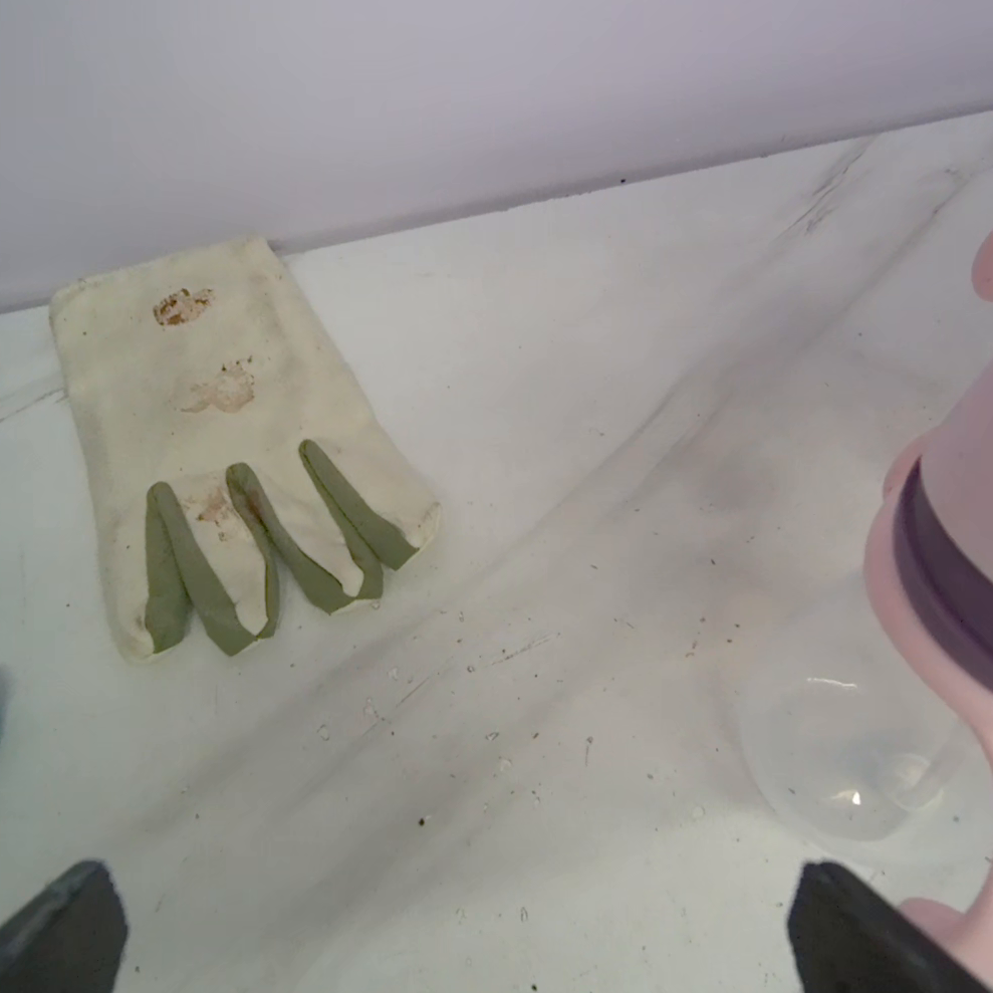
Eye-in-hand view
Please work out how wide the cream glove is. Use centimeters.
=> roughly 13.9 centimeters
